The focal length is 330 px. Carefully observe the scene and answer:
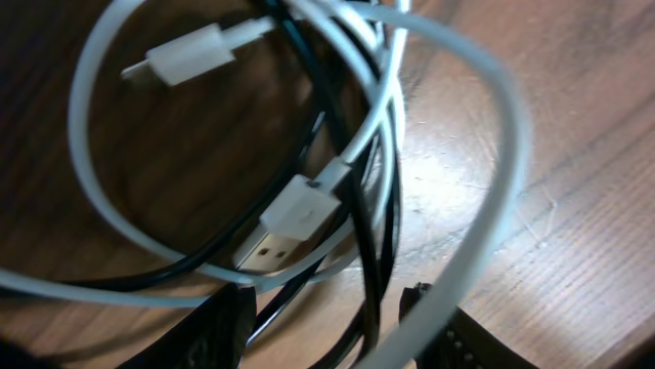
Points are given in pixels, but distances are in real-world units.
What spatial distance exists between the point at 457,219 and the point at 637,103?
2.80 inches

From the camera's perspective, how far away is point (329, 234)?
0.326 feet

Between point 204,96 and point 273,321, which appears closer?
point 204,96

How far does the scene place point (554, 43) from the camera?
0.317 ft

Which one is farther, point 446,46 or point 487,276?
point 487,276

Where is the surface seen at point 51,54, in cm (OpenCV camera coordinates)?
(-6.3, -3.0, 7.5)

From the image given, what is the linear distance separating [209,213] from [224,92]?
0.114ft

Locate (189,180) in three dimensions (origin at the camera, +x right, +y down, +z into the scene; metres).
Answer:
(-0.039, -0.001, 0.091)

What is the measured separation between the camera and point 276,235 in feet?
0.289

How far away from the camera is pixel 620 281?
144 mm

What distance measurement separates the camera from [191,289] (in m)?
0.104

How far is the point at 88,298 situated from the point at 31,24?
2.81 inches

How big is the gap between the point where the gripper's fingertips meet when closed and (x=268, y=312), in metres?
0.025

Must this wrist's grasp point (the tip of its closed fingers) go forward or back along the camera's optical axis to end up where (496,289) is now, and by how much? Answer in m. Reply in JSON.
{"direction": "forward", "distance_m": 0.036}

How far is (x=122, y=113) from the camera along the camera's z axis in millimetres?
82

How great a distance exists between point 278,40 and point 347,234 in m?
0.056

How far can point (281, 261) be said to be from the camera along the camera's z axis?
0.101 m

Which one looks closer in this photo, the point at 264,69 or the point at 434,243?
the point at 264,69

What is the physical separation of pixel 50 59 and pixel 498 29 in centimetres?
11.3

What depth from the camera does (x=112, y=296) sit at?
9.6cm

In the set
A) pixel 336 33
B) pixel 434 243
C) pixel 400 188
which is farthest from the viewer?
pixel 434 243

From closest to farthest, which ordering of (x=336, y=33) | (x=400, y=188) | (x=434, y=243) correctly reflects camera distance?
(x=336, y=33) < (x=400, y=188) < (x=434, y=243)

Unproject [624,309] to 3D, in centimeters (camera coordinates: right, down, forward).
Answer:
(13.6, 5.7, 15.2)

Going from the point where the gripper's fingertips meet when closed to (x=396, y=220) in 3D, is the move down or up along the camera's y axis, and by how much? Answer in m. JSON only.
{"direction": "up", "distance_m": 0.023}

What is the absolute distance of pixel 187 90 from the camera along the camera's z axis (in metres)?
0.083

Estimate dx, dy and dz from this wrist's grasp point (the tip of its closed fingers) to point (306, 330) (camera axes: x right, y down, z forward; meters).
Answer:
(-0.008, 0.019, 0.025)

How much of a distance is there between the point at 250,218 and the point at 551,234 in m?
0.111
